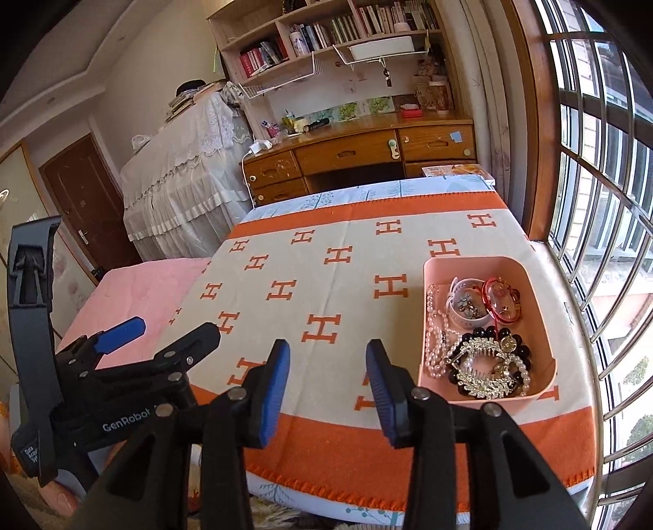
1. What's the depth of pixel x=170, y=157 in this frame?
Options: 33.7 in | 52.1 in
52.1 in
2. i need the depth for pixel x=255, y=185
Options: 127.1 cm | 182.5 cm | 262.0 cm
127.1 cm
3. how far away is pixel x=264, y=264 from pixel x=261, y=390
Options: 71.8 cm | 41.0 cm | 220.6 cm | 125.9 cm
41.0 cm
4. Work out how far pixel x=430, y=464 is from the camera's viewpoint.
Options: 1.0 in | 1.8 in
1.8 in
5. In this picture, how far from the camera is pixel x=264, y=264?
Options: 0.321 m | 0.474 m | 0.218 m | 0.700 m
0.474 m
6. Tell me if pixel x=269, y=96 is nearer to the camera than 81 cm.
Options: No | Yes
No
